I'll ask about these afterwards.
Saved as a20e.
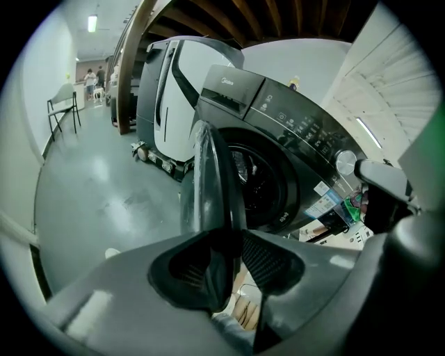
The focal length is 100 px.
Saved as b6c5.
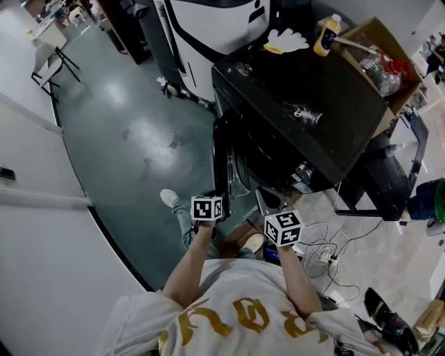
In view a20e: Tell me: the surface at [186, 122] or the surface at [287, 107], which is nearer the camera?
The surface at [287, 107].

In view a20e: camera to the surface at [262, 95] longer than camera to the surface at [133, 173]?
No.

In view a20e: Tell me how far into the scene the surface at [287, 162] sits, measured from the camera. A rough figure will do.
25 centimeters.

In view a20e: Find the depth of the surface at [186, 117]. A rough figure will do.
52 centimeters.

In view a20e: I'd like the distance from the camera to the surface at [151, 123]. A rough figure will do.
60 centimeters.

